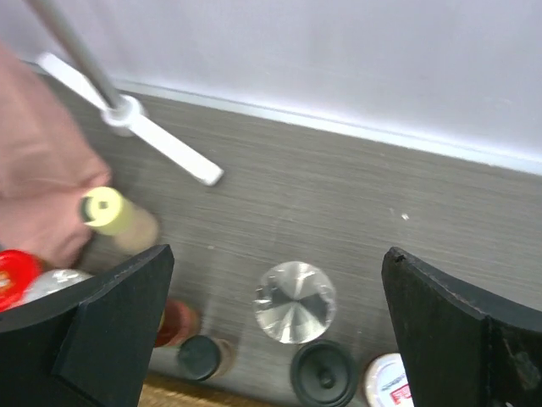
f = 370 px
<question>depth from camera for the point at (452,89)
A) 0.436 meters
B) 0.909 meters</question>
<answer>A) 0.436 meters</answer>
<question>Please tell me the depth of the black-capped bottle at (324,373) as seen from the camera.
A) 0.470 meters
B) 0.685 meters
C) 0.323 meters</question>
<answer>C) 0.323 meters</answer>
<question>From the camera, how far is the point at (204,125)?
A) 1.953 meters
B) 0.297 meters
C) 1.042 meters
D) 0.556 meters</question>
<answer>D) 0.556 meters</answer>
